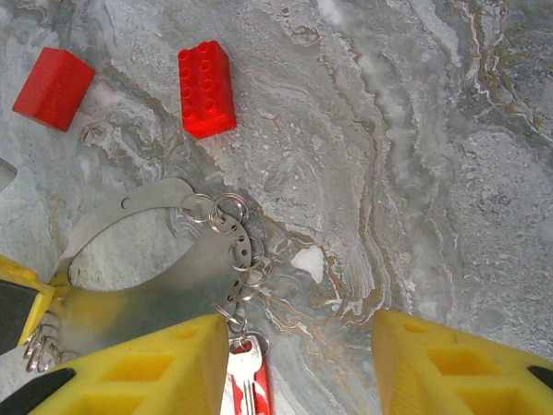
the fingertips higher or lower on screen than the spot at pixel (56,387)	higher
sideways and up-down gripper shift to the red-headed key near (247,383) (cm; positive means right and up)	-2.8, -11.0
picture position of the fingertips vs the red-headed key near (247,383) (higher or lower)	higher
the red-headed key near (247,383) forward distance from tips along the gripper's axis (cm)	6.8
